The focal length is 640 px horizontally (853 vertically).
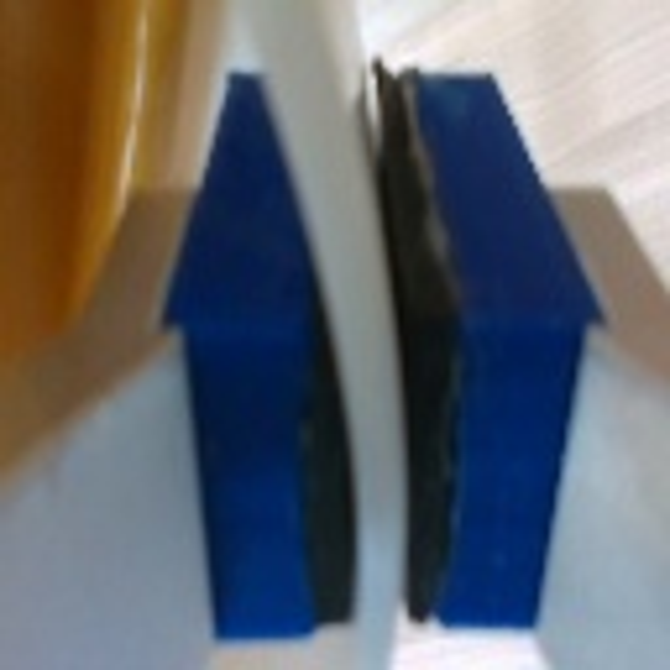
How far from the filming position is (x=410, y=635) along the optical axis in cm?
25.9
